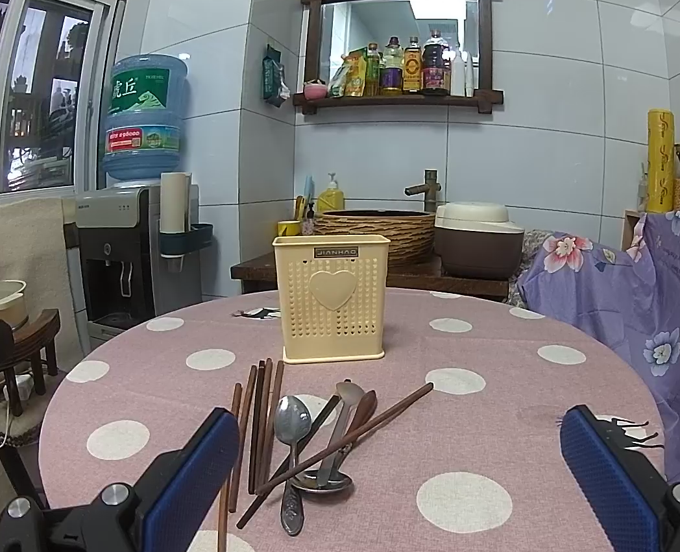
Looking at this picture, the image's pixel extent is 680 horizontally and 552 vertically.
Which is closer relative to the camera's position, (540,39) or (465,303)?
(465,303)

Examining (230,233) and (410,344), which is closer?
(410,344)

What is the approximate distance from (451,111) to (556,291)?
80.2 cm

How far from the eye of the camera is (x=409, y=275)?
1.021m

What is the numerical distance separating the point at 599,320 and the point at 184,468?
96.9 centimetres

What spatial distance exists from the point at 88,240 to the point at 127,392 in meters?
0.879

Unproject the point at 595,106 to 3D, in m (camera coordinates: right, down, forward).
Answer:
(0.910, -0.649, 1.149)

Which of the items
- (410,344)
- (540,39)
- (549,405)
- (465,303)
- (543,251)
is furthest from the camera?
(540,39)

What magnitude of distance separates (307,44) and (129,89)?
75.2cm

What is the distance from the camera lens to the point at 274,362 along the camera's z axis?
512mm

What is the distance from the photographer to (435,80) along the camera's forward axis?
3.974 feet

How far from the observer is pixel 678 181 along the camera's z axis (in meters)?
0.922

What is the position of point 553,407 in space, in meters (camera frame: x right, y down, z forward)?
(0.223, 0.140, 0.362)

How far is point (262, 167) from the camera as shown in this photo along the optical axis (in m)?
1.316

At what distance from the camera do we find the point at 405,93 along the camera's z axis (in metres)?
1.291

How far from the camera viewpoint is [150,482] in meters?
0.072

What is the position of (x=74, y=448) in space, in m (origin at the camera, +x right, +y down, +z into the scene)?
(-0.267, 0.160, 0.300)

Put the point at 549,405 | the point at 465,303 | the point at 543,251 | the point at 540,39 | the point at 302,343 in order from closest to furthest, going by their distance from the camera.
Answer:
the point at 549,405
the point at 302,343
the point at 465,303
the point at 543,251
the point at 540,39

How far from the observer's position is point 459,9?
4.051 ft

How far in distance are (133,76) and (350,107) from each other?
810 millimetres

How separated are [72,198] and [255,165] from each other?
2.060 feet

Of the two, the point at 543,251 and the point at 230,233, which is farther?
the point at 230,233

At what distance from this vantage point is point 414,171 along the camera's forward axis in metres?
1.416
